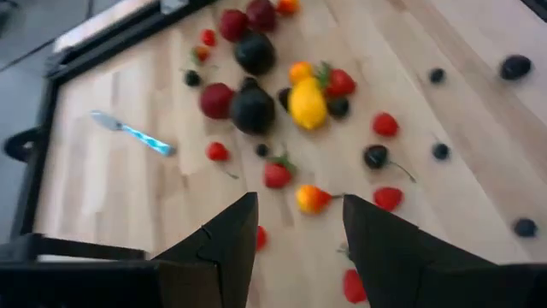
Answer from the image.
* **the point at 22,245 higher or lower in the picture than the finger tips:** lower
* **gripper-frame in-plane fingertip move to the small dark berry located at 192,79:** 14 centimeters to the left, 2 centimeters up
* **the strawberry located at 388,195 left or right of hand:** right
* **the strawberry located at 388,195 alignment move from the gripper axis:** 9 centimeters to the right, 6 centimeters down
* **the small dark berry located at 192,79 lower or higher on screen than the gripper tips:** higher
